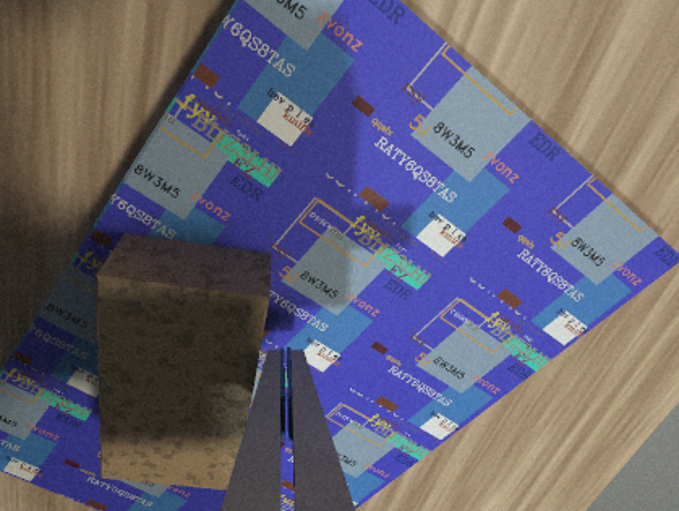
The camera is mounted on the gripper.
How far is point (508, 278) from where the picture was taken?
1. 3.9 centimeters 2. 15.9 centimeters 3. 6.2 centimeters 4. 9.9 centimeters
2
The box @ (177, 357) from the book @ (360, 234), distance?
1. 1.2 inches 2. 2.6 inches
2
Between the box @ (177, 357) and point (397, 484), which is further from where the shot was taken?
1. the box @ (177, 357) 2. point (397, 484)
2
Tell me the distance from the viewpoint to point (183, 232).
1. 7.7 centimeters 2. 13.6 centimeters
2
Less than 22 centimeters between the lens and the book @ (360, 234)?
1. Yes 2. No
1
